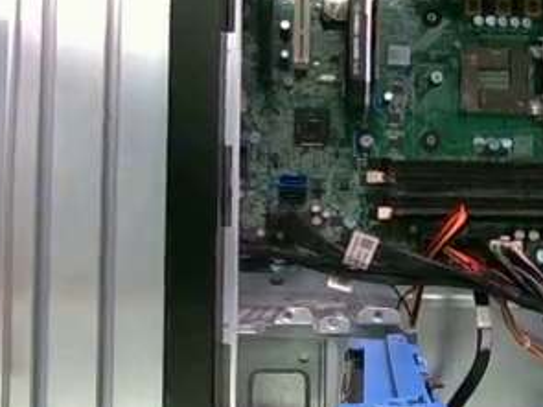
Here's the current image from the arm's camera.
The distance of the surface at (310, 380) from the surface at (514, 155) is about 7.2in.
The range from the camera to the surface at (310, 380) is 17.3in.
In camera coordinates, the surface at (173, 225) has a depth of 11.0in.
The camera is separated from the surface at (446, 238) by 14.4in.
